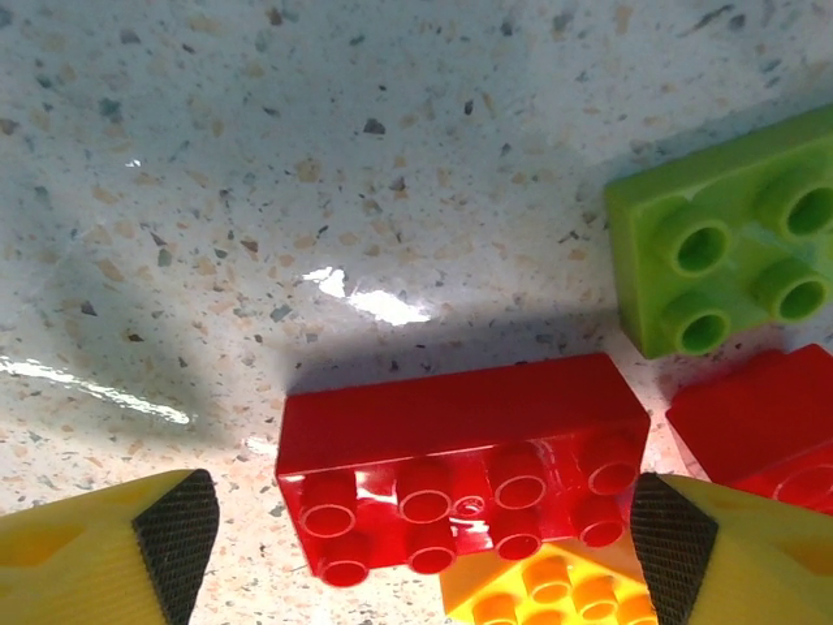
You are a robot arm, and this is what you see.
(1) Does nudging the green lego @ column 721, row 235 on its left side, as the camera sees it, move it closer or farther, relative to the yellow-orange lego @ column 570, row 585?
Solution: farther
(2) If a reach ended at the green lego @ column 721, row 235 instead of the red lego @ column 423, row 472, which way must the arm go to fix it, right or left?
Solution: left
(3) With x counting up from the image's left edge, would assigning the red lego @ column 423, row 472's x to the yellow-orange lego @ column 570, row 585 by mistake give an x that is too small or too large?
Solution: too small
